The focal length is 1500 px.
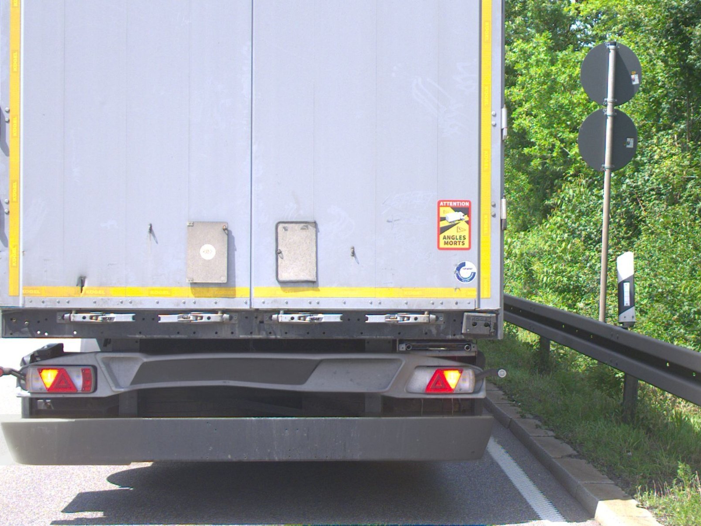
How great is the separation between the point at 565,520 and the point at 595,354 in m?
4.28

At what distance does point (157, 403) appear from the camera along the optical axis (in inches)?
331

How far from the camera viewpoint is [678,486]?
8554 millimetres

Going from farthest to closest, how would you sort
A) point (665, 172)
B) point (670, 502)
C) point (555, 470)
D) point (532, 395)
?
point (665, 172)
point (532, 395)
point (555, 470)
point (670, 502)

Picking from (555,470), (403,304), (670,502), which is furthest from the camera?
(555,470)

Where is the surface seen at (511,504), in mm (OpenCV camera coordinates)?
(897, 1330, 8334)

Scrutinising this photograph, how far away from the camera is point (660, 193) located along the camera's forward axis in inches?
829

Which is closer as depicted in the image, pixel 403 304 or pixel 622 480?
pixel 403 304

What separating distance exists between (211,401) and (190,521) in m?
0.63

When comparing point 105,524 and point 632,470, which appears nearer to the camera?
point 105,524

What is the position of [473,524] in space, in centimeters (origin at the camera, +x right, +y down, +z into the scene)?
(64, 135, 781)

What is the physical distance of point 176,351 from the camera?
31.1ft

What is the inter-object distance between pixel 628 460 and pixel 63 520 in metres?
3.67

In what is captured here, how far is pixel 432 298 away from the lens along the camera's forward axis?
751 cm

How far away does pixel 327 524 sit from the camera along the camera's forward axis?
7883mm

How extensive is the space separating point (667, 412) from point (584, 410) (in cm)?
62

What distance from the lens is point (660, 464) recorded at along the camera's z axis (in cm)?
924

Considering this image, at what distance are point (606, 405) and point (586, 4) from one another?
19801mm

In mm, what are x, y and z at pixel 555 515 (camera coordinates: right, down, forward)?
(1119, 1370, 8203)

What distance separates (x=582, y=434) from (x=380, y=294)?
11.3 ft

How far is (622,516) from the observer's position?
25.2 ft

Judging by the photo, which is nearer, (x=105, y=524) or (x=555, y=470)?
(x=105, y=524)

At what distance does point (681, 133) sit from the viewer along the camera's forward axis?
21195 millimetres
